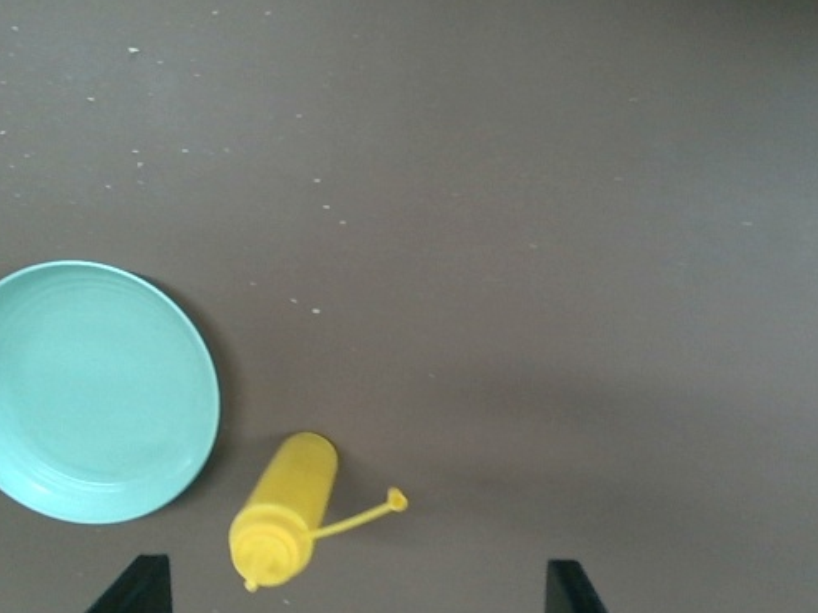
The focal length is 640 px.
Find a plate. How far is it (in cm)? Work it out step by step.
Location: (83, 383)
Endpoints: (83, 262), (83, 522)
Span in pixels = 522 - 262 = 260 px
True span ≈ 19.7 cm
Distance = focal length * true span / span in pixels = 640 * 19.7 / 260 = 48.5 cm
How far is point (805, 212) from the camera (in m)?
0.455
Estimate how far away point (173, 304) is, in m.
0.454
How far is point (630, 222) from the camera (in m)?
0.458
